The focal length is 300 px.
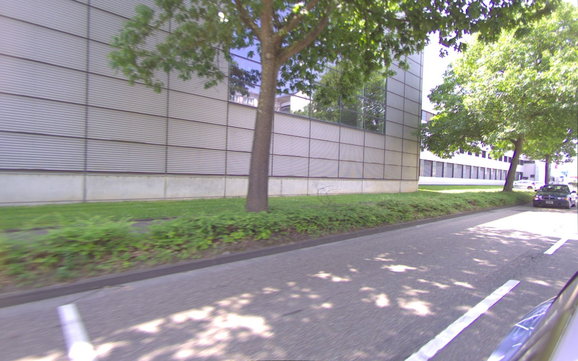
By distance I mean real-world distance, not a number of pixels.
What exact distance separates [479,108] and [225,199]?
49.2ft

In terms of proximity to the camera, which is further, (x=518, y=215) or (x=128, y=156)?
(x=518, y=215)

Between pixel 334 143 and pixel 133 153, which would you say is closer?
pixel 133 153

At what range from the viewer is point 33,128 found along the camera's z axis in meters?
9.44

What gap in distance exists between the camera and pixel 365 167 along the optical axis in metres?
21.2

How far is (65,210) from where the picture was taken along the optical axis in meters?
8.44

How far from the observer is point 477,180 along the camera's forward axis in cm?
5414

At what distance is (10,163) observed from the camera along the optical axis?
9091 millimetres

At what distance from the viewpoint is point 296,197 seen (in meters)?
14.8

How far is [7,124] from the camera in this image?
356 inches

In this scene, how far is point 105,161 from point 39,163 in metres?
1.82

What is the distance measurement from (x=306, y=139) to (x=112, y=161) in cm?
1005

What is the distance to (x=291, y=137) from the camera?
54.2ft

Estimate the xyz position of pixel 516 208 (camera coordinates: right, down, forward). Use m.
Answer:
(11.85, 1.58, 15.31)

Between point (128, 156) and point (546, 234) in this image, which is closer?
point (546, 234)

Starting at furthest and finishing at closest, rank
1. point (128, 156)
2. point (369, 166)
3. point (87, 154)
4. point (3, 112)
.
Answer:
point (369, 166)
point (128, 156)
point (87, 154)
point (3, 112)

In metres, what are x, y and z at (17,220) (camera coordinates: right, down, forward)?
(-6.14, 0.97, 6.85)

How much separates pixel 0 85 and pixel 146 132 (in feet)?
13.8

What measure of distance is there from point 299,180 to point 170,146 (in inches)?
294

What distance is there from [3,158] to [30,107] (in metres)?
1.68

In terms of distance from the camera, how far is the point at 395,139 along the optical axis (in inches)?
939

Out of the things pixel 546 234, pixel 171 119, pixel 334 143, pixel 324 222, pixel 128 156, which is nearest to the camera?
pixel 324 222

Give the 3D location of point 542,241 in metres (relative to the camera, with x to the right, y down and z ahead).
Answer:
(6.27, 1.52, 7.27)
